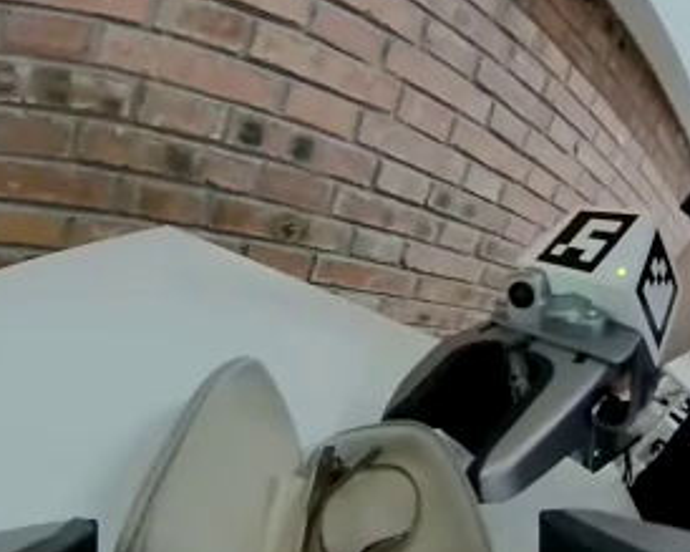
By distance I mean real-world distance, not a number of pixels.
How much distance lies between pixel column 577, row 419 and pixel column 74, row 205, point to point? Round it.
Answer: About 56 cm.
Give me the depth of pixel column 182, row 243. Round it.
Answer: About 45 cm.
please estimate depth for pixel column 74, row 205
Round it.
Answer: About 43 cm.
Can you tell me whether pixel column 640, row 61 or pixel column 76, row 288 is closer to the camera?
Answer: Pixel column 76, row 288.
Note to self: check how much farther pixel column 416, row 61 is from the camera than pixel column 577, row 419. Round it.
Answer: About 40 cm.
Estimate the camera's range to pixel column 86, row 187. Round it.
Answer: About 43 cm.
